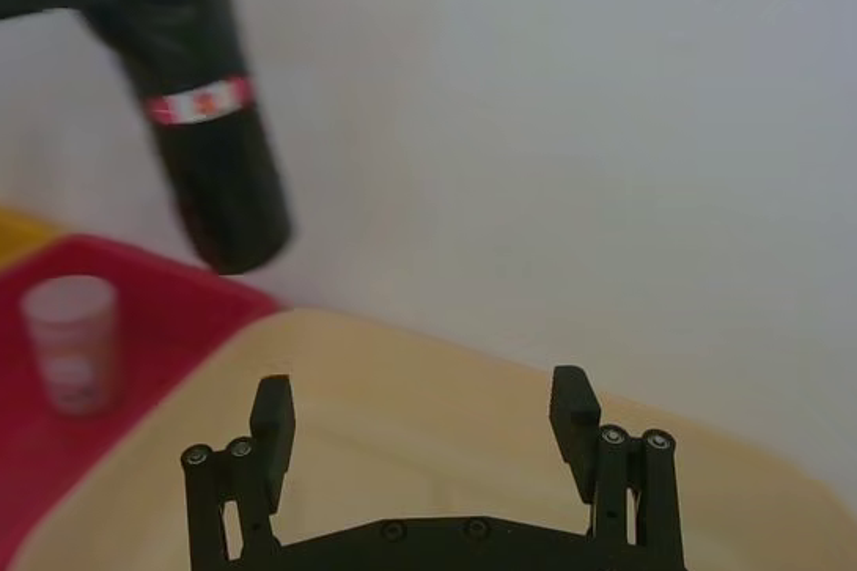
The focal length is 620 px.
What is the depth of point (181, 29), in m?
0.196
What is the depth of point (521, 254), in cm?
36.1
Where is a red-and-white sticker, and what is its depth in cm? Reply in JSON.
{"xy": [225, 96], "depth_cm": 21.4}
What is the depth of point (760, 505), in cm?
35.0
